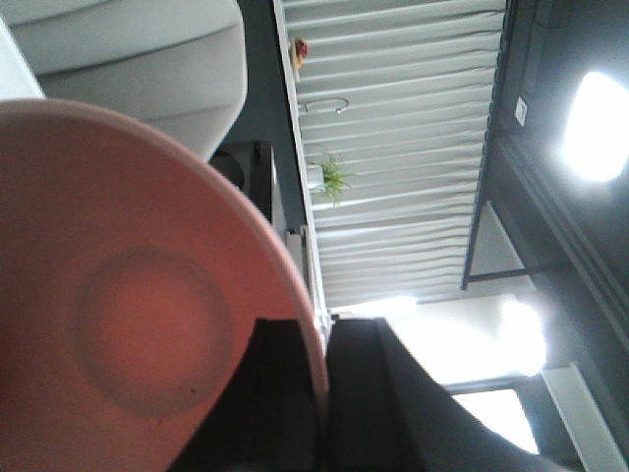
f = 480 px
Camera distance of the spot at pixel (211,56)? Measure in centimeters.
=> 98.2 centimetres.
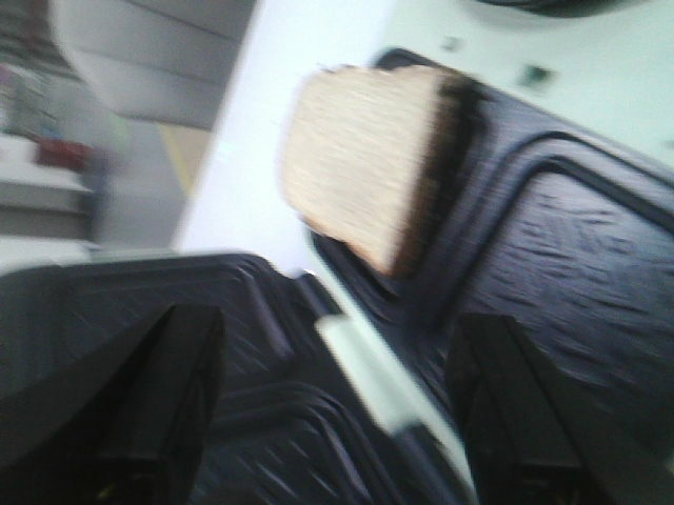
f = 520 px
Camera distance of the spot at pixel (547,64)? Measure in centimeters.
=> 21.5 centimetres.
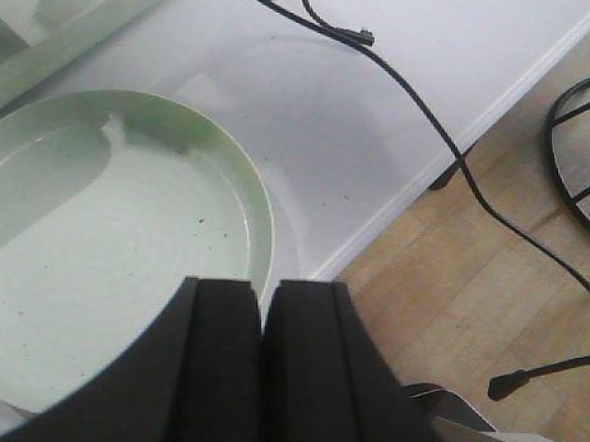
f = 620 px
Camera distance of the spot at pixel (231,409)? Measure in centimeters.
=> 8.1 centimetres.
